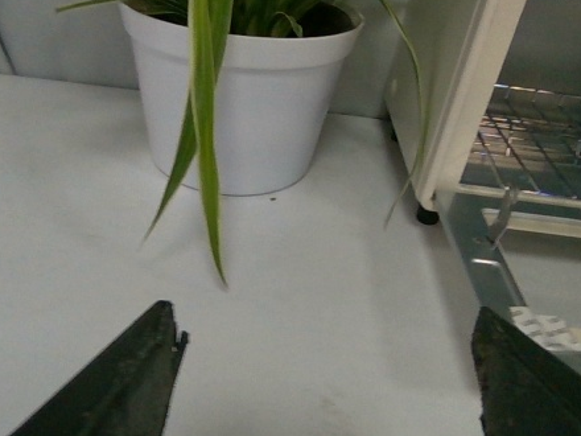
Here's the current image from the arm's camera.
<question>For this image, determine the depth of the point at <332, 138>. Answer in centimetres. No need to be exact. Say it as you would aloud.</question>
<answer>Fifty-two centimetres</answer>
<question>Would the point at <336, 337> be farther from the viewpoint than the point at <391, 140>? Return a boolean.</question>
<answer>False</answer>
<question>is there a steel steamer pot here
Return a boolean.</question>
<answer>False</answer>
<question>Locate the white pot with one point.</question>
<answer><239, 97></answer>
